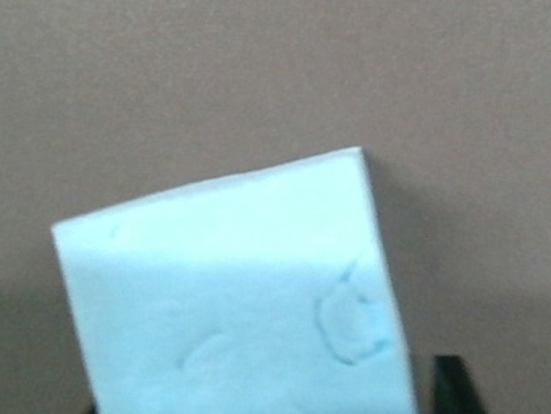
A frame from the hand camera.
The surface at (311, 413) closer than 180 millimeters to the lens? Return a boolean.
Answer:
true
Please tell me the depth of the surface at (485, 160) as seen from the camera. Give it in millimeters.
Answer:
approx. 161 millimeters
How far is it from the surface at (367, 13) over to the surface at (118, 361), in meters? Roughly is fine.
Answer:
approx. 0.10 meters
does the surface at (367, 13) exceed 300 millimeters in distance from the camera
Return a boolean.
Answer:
false
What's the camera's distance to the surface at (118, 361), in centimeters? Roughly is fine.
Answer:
approx. 12 centimeters
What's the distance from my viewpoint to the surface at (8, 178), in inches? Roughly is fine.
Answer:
approx. 7 inches
